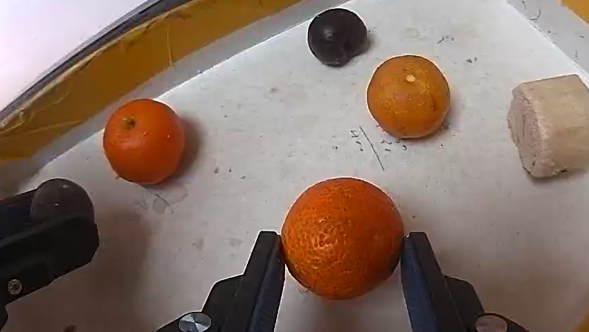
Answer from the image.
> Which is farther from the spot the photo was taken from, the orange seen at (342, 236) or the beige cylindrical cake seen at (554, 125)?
beige cylindrical cake
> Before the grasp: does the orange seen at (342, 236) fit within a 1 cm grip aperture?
nope
